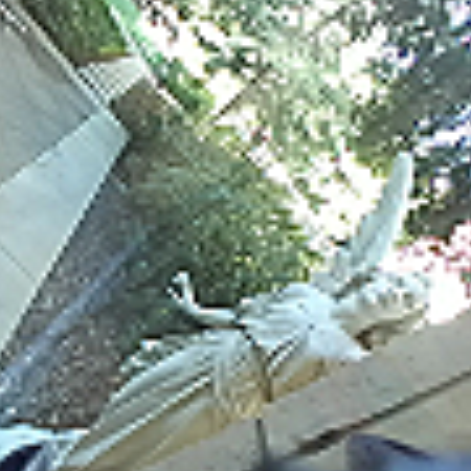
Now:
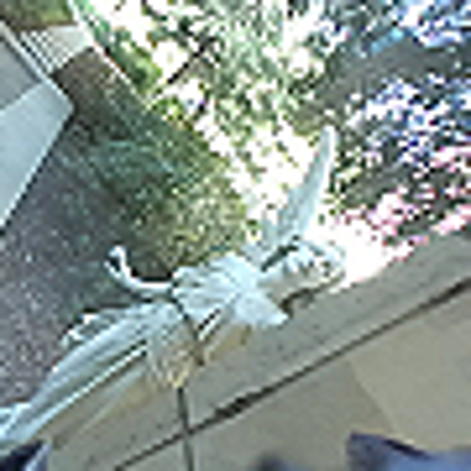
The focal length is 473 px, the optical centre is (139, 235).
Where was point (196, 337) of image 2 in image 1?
[264, 368]
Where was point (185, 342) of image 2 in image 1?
[253, 373]
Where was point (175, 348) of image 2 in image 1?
[243, 378]
